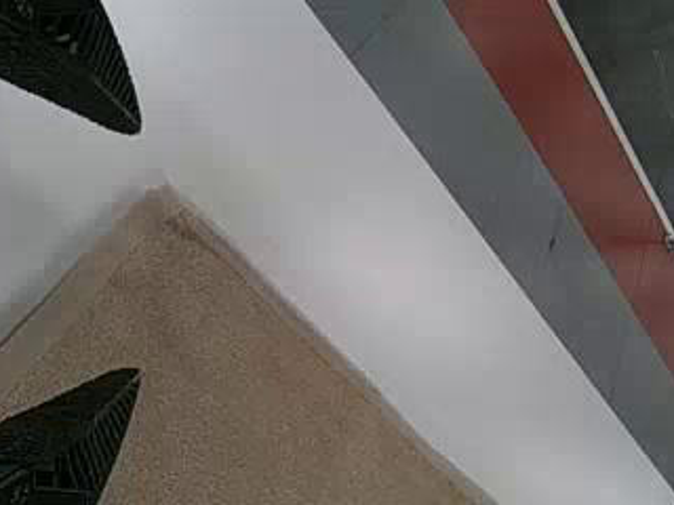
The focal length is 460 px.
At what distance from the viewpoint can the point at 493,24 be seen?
2.07m

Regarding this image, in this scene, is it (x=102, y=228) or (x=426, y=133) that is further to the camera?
(x=426, y=133)

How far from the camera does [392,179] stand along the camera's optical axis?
379 mm

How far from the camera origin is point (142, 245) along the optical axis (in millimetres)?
251

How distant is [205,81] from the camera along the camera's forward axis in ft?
0.94

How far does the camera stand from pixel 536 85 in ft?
7.31

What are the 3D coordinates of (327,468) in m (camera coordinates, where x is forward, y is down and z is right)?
(0.305, 0.145, -0.007)

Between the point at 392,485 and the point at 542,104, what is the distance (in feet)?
7.59

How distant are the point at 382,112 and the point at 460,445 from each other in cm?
28.9

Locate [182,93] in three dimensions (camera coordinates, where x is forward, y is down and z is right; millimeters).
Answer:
(276, -98, -95)

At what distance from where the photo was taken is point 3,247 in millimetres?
212

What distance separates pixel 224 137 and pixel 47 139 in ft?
0.33

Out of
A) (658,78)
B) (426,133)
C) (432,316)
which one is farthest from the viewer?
(658,78)

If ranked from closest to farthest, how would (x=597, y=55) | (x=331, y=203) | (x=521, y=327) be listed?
(x=331, y=203) < (x=521, y=327) < (x=597, y=55)

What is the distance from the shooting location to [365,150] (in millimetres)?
363

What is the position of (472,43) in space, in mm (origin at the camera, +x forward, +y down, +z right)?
(1945, -892, 576)

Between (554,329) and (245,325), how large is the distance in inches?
81.36

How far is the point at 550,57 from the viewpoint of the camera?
7.771ft

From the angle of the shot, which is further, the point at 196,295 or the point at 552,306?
the point at 552,306

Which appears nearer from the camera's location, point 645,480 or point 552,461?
point 552,461

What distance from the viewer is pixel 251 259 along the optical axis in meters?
0.29

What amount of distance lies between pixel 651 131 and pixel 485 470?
3531 millimetres

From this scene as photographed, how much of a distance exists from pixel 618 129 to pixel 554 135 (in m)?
0.81
